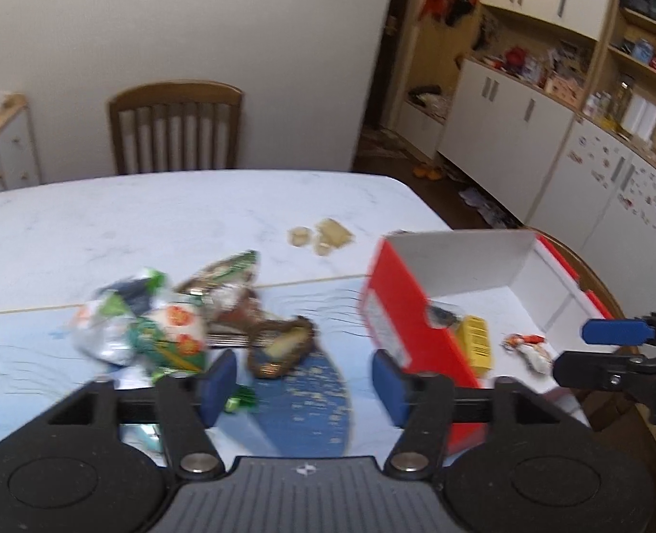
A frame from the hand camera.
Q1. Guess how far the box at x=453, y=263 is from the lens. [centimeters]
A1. 43.2cm

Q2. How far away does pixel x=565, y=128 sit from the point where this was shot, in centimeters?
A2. 157.7cm

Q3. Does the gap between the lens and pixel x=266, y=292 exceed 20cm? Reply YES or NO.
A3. YES

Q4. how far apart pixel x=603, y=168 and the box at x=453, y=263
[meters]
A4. 1.695m

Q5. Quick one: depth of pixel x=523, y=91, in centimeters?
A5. 177.9cm

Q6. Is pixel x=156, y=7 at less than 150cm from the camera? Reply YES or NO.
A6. YES

